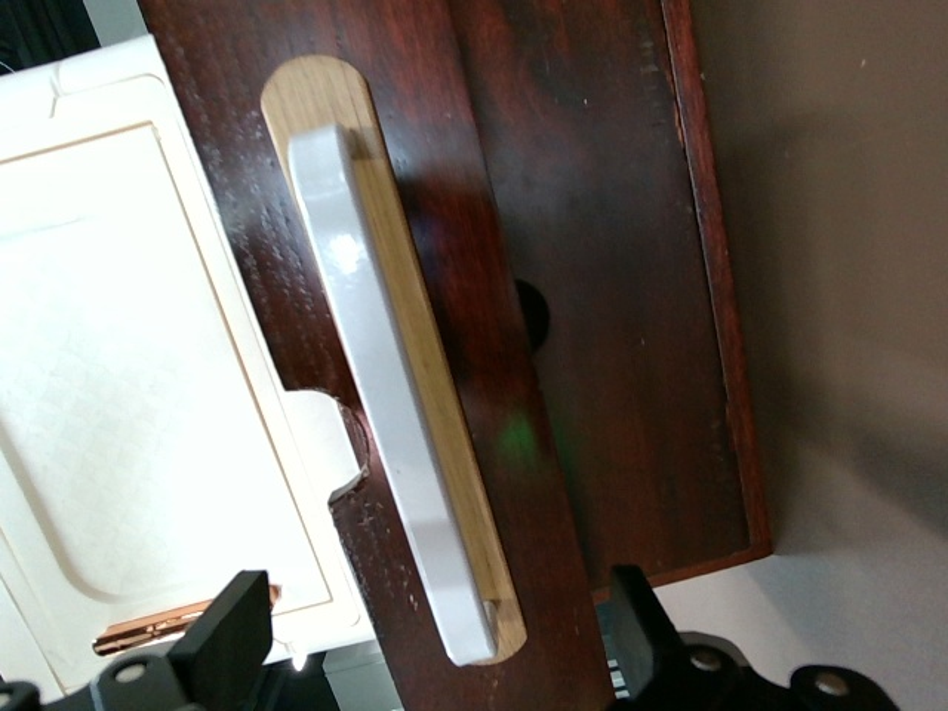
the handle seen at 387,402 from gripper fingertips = 4.6 centimeters
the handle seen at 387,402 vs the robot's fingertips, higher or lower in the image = higher
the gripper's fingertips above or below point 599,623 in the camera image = above
